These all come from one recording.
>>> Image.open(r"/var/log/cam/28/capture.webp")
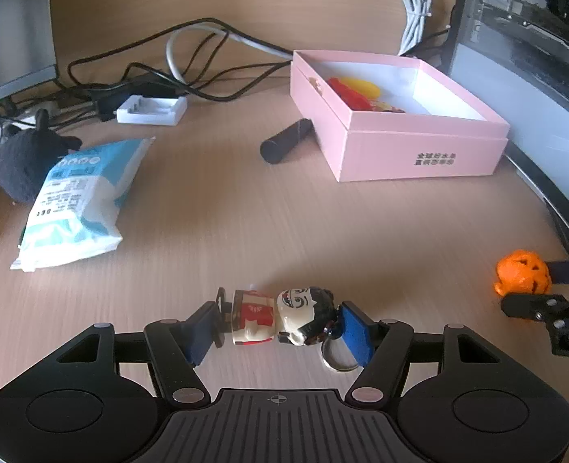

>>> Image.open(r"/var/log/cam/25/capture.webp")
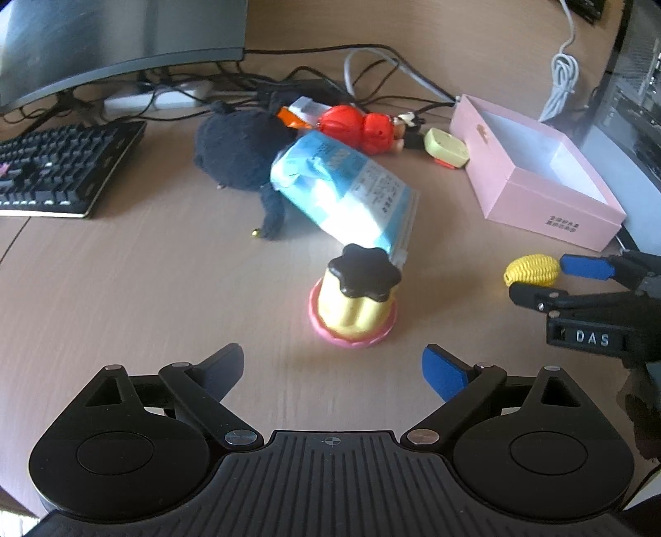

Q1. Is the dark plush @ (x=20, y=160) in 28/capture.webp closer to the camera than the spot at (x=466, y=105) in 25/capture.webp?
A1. Yes

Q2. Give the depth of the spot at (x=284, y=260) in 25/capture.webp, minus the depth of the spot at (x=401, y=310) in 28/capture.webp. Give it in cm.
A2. 4.0 cm

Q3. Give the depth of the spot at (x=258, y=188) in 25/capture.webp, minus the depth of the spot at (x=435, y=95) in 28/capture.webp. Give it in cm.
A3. -11.5 cm

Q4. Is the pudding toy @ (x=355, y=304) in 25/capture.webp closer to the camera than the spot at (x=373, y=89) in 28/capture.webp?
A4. Yes

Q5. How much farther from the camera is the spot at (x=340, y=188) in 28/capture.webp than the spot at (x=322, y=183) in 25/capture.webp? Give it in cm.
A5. 4.9 cm

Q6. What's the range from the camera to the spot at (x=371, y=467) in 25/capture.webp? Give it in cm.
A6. Approximately 5.1 cm

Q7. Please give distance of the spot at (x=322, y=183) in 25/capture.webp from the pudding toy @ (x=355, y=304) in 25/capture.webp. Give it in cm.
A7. Approximately 9.1 cm

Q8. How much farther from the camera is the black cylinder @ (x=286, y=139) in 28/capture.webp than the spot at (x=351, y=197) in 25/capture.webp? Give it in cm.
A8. 6.6 cm

